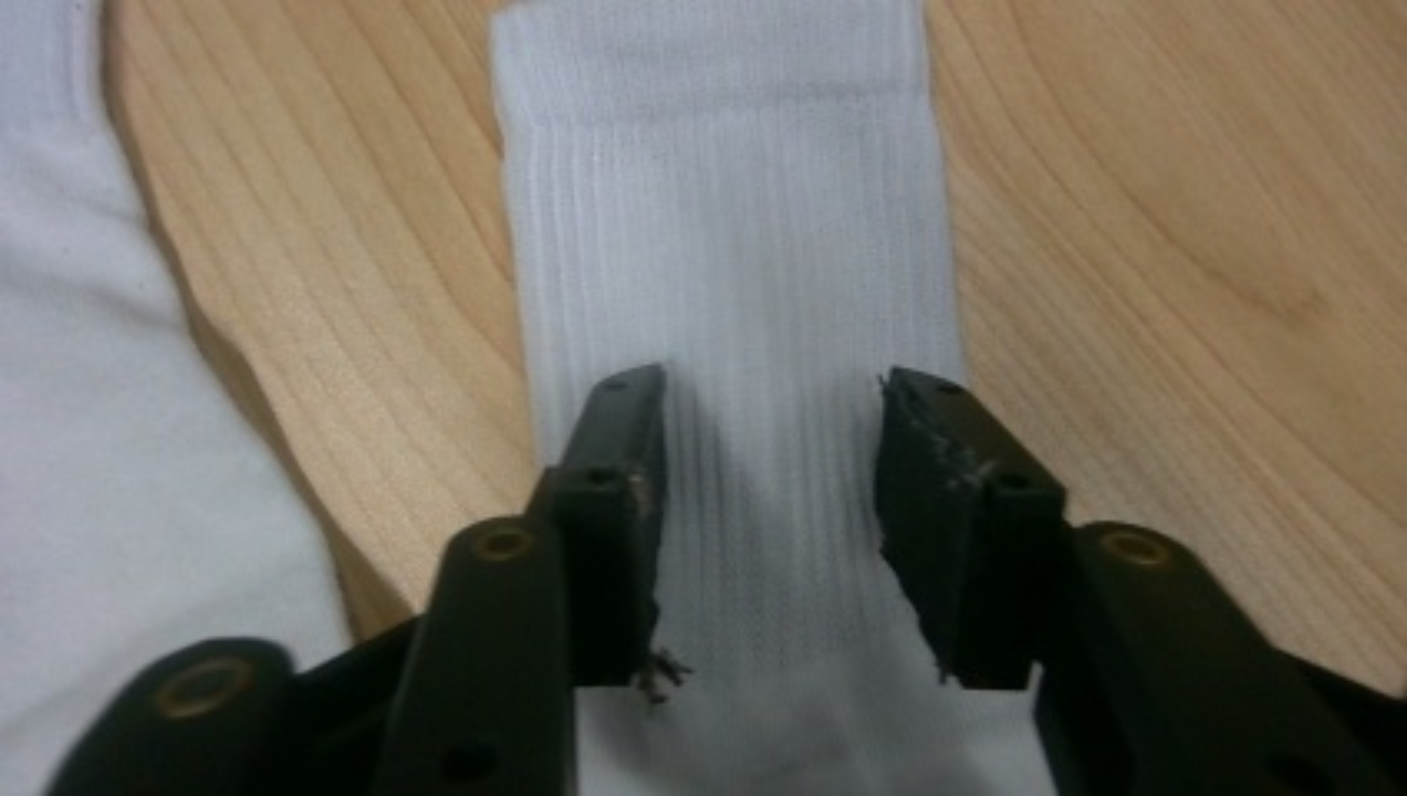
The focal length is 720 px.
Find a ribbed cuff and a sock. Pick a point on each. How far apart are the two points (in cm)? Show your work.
Ribbed cuff: pixel (632, 61), depth ~ 12.0 cm
Sock: pixel (725, 164), depth ~ 11.9 cm
Difference in the image plane ~ 2.3 cm
Depth difference = 12.0 - 11.9 = 0.1 cm
Straight-line distance = sqrt(difference in the image plane**2 + depth difference**2) = sqrt(2.3**2 + 0.1**2) = 2.3 cm
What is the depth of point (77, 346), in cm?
11.1
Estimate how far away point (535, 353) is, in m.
0.115
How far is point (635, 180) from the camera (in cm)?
11.9
